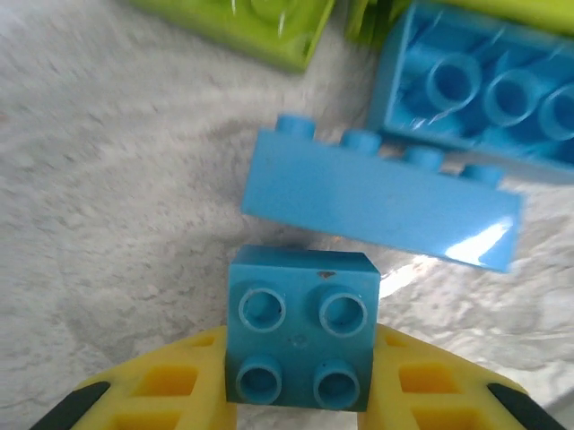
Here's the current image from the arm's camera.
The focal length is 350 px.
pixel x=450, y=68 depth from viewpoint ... 9 cm.
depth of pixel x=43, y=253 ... 10 cm.
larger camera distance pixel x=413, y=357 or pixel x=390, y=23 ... Pixel x=390, y=23.
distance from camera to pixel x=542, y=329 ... 12 cm.
